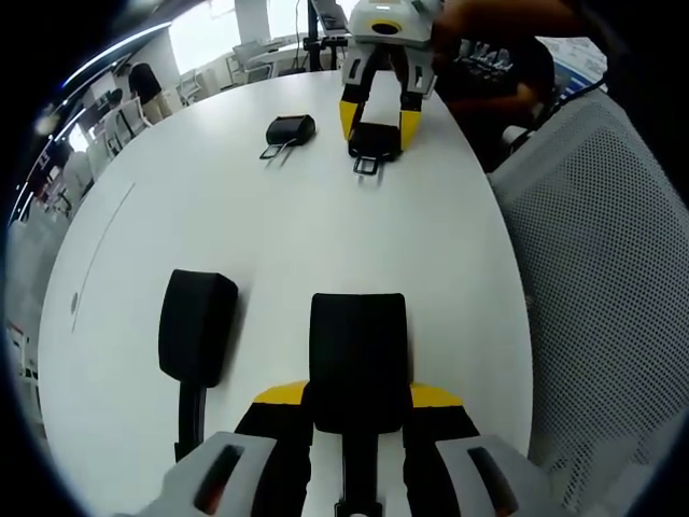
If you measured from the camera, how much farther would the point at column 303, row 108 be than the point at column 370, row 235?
About 11.3 centimeters further away.
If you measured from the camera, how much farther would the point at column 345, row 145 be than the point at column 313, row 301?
About 10.8 centimeters further away.
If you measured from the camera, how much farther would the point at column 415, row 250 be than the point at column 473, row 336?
About 2.9 centimeters further away.
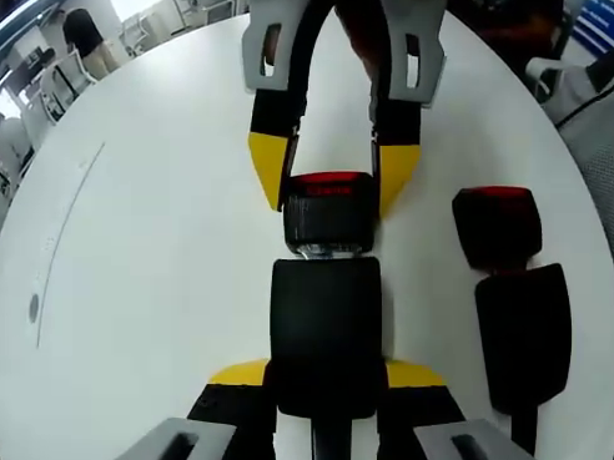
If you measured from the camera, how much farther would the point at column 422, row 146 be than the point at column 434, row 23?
About 9.6 centimeters further away.
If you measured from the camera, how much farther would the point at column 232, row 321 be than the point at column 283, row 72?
About 3.9 centimeters further away.
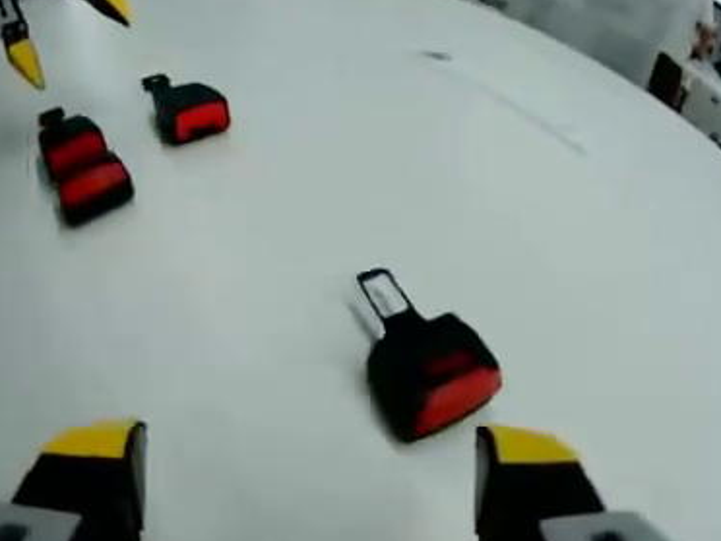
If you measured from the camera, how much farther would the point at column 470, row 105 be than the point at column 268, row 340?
About 21.9 centimeters further away.
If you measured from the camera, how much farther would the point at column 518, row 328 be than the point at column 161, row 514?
About 9.3 centimeters further away.
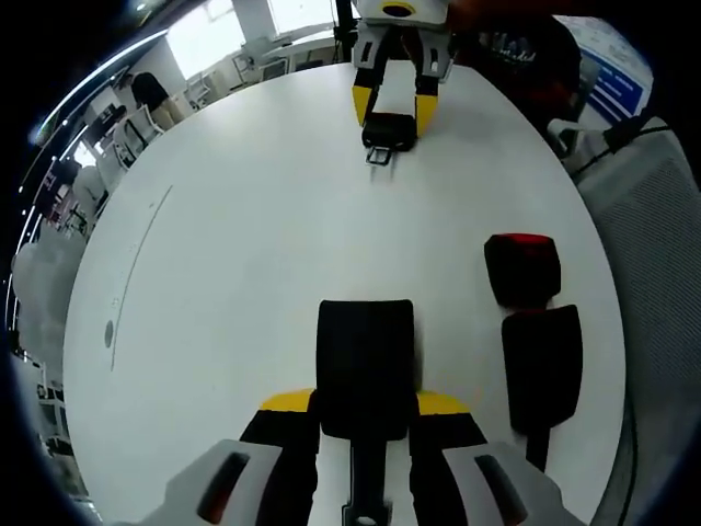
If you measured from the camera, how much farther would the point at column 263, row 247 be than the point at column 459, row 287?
About 3.2 centimeters further away.
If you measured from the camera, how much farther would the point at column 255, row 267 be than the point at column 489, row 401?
About 5.7 centimeters further away.
